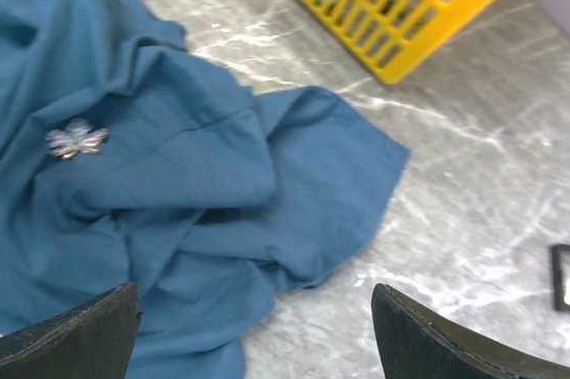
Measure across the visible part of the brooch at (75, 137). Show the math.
True size ≈ 4.2 cm
Edges: (47, 143), (107, 132)
Size in pixels = √((107 − 47)² + (143 − 132)²) = 61 px
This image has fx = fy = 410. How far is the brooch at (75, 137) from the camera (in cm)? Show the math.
Distance = focal length × true size ÷ size in pixels = 410 × 4.2 ÷ 61 = 28.2 cm
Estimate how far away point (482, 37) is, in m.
0.463
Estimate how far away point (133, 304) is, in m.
0.144
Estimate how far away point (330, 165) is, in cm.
38.1
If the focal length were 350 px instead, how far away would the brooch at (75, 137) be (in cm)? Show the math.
Distance = focal length × true size ÷ size in pixels = 350 × 4.2 ÷ 61 = 24.1 cm
